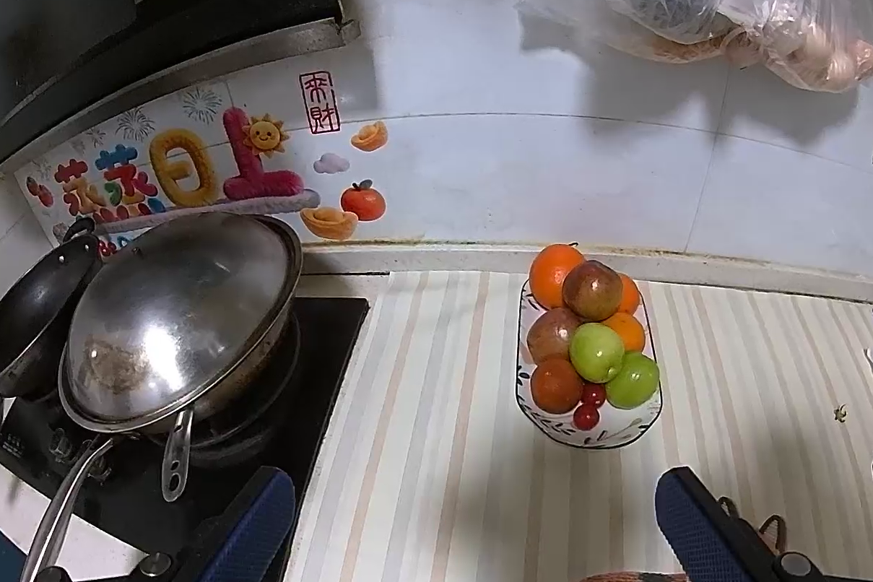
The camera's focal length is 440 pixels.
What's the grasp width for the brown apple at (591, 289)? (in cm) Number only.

6.3

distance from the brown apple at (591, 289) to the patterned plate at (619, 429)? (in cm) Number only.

14.9

